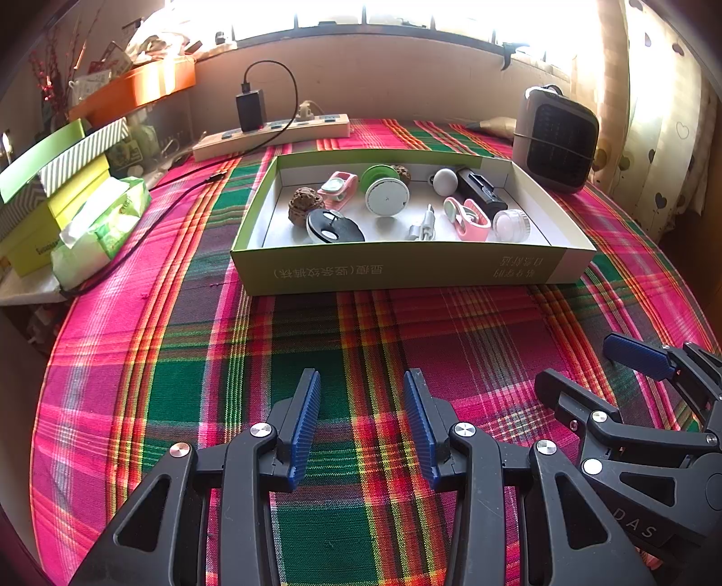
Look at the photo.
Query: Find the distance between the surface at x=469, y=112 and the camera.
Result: 0.463 meters
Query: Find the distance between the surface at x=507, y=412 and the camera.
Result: 0.114 meters
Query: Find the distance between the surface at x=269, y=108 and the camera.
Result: 0.446 meters
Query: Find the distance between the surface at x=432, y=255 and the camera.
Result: 0.141 meters
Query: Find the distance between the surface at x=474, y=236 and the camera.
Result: 0.183 meters
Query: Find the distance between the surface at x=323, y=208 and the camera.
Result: 0.191 meters
